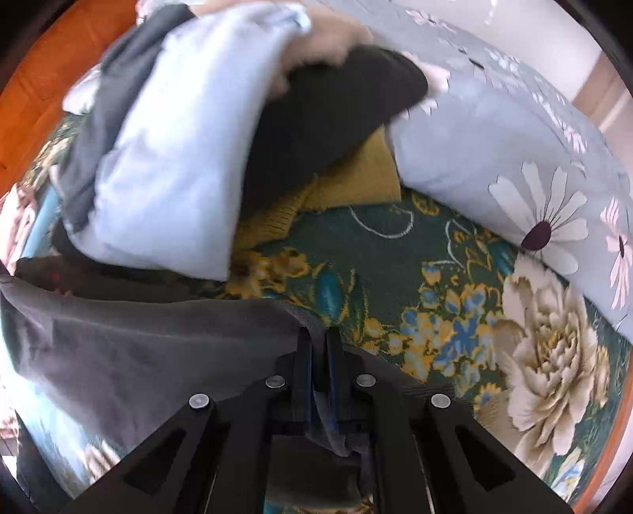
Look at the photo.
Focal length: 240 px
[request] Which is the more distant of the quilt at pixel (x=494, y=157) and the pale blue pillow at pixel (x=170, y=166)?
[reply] The quilt
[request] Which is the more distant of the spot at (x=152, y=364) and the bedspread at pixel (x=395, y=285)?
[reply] The bedspread at pixel (x=395, y=285)
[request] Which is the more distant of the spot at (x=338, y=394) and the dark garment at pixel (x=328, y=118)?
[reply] The dark garment at pixel (x=328, y=118)
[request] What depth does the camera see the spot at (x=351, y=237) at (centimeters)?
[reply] 20 cm
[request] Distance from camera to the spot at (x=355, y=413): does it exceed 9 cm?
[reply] No
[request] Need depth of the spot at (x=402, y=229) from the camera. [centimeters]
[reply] 21 cm
